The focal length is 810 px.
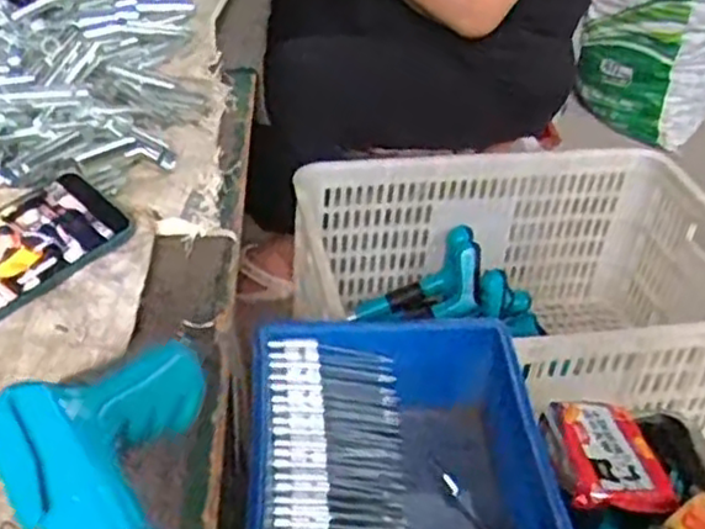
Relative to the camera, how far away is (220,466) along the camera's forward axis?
0.471 meters

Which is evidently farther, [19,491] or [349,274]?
[349,274]

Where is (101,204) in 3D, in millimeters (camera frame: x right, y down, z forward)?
(-190, -46, 603)

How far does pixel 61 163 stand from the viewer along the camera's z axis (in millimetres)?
648

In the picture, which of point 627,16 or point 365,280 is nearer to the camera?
point 365,280

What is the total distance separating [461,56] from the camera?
1241 mm

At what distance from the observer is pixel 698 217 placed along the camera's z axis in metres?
1.228

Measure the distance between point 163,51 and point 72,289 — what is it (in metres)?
0.388

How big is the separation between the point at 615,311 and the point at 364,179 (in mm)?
570

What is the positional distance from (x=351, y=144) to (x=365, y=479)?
0.642m

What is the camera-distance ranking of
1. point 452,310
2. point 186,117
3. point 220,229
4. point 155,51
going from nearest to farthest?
point 220,229
point 186,117
point 155,51
point 452,310

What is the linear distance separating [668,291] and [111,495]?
1.191 meters

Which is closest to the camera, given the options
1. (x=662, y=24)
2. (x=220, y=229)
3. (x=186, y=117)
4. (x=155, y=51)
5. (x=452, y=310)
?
(x=220, y=229)

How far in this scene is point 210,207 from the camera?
2.103ft

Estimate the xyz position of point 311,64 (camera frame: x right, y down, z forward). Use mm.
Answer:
(-63, -303, 1210)

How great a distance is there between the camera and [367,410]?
32.82 inches

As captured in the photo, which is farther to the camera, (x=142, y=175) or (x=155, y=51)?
(x=155, y=51)

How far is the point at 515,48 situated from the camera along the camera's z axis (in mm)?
1234

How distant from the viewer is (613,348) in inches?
37.96

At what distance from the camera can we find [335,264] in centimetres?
131.3

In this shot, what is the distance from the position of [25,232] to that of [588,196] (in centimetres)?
101.1

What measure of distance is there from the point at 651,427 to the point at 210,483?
57.6cm

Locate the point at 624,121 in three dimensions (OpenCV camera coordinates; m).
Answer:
(0.660, -0.349, 1.971)
